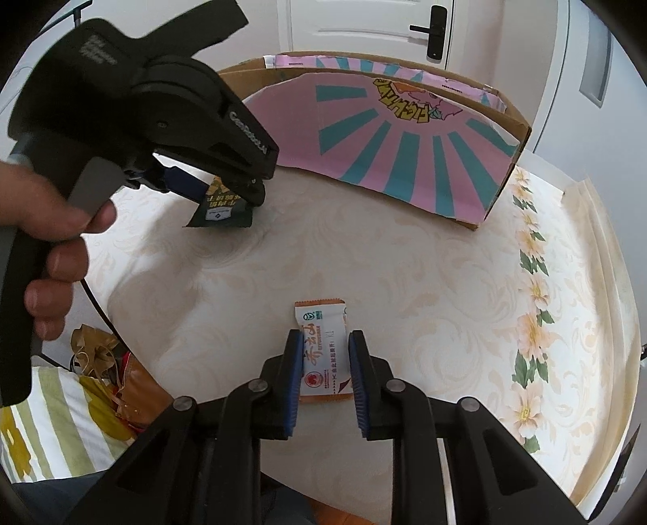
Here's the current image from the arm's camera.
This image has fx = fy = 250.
I want to know how far the box near (404, 154) is from the spot at (158, 455). Report lengths in cm.
Approx. 21.1 cm.
I want to know how far the spot at (208, 249) is from the round floral-clothed table near (445, 283). Report lengths in cm.
Approx. 16.9 cm.
I want to know how far the spot at (343, 88) is from the spot at (469, 217). Report lengths in cm.
Approx. 13.4 cm.
